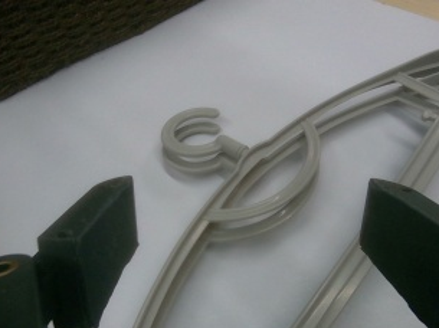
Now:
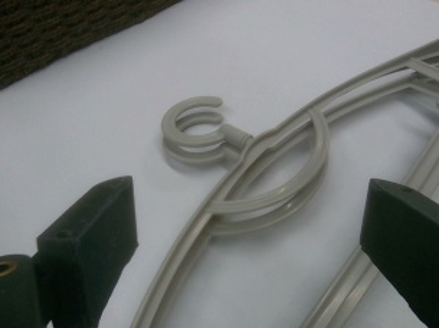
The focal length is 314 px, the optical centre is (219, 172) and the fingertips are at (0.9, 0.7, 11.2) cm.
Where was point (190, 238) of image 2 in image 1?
[189, 244]
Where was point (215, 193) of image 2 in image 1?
[212, 201]
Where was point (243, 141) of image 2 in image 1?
[239, 152]
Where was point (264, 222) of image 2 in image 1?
[259, 228]
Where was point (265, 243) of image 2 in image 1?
[260, 249]
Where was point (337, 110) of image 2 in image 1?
[328, 121]
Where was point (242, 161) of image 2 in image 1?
[238, 171]
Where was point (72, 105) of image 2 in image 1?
[75, 115]
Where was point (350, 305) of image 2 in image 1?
[338, 306]
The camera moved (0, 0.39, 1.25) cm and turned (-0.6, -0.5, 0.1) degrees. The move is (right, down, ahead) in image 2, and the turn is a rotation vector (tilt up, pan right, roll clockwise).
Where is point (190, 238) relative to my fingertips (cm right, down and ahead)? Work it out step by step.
In image 1: (189, 244)
Lens distortion: small
Without the rotation = (189, 244) rotated by (0.6, 0.5, -0.1) degrees = (192, 241)
Disparity in y = 241 - 238 = 3 px, too small to triangulate
Depth by eye ~ 19.2 cm
Right of the camera = (x - centre x) * depth / focal length = (190 - 219) * 19.2 / 314 = -1.8 cm
Down from the camera = (y - centre y) * depth / focal length = (238 - 172) * 19.2 / 314 = 4.0 cm
Offset = (right, down, depth) - fingertips = (-1.8, 4.0, 19.2) - (0.9, 0.7, 11.2) = (-2.7, 3.3, 8.0) cm
Between the fingers? no
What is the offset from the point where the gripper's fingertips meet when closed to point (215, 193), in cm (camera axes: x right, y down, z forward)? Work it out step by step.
In image 1: (212, 201)
Lens distortion: small
Without the rotation = (212, 201) rotated by (0.6, 0.5, -0.1) degrees = (215, 198)
Disparity in y = 198 - 193 = 5 px, too small to triangulate
Depth by eye ~ 20.1 cm
Right of the camera = (x - centre x) * depth / focal length = (215 - 219) * 20.1 / 314 = -0.3 cm
Down from the camera = (y - centre y) * depth / focal length = (193 - 172) * 20.1 / 314 = 1.3 cm
Offset = (right, down, depth) - fingertips = (-0.3, 1.3, 20.1) - (0.9, 0.7, 11.2) = (-1.2, 0.6, 8.9) cm
Between the fingers? no
